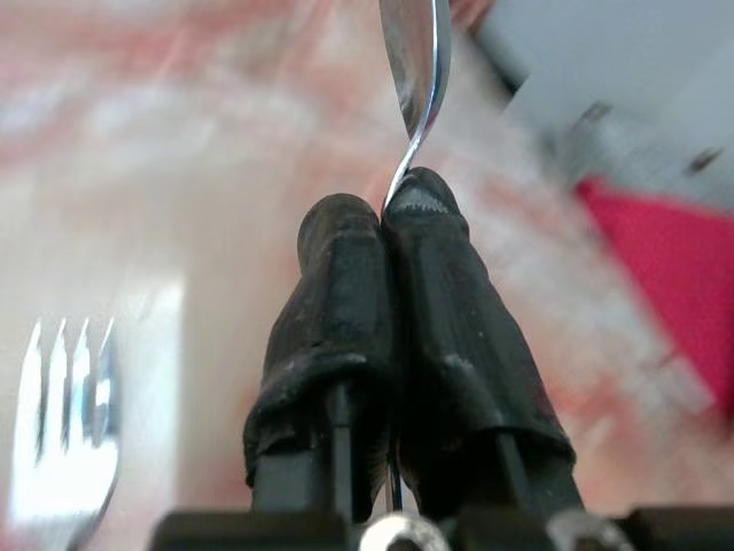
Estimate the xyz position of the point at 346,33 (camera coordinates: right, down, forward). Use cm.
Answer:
(-0.9, -20.9, 41.3)

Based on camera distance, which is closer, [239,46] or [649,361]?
[649,361]

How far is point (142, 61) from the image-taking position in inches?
10.68

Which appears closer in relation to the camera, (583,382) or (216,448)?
(216,448)

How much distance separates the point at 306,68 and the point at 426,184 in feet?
0.935

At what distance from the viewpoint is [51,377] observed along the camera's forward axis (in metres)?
0.141

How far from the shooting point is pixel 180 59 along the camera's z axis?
0.944 feet

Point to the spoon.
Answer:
[415,69]

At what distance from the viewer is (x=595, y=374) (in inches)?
9.10

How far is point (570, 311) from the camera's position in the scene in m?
0.261

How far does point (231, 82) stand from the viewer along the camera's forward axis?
290 millimetres

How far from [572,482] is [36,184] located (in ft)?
0.700

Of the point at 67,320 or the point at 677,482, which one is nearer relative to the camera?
the point at 67,320

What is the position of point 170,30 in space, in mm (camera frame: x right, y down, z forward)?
(-124, -156, 307)

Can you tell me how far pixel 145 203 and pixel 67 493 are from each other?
4.69 inches

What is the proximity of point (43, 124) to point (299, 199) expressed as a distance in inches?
4.73

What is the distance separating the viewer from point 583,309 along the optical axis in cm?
26.6

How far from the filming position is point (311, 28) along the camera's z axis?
394 millimetres

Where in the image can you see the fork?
(67, 420)
